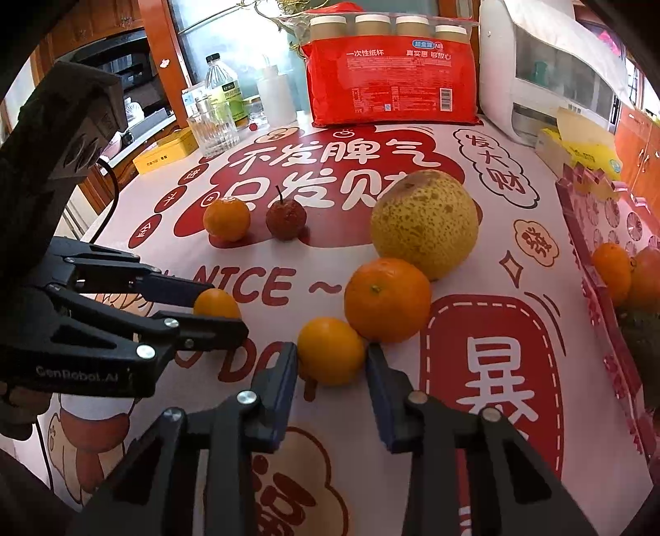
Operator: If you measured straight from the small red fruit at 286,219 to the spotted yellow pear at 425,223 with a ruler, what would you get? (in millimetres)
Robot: I'd say 106 mm.
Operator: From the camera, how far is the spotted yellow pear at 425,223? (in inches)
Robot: It's roughly 4.7 in from the lens.
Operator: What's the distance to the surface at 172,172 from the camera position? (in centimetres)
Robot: About 38.1 cm.
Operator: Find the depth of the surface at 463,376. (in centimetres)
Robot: It's roughly 11.7 cm from the lens.
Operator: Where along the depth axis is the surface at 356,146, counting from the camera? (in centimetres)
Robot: Its depth is about 29.5 cm.
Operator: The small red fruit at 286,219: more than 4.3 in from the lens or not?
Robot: yes
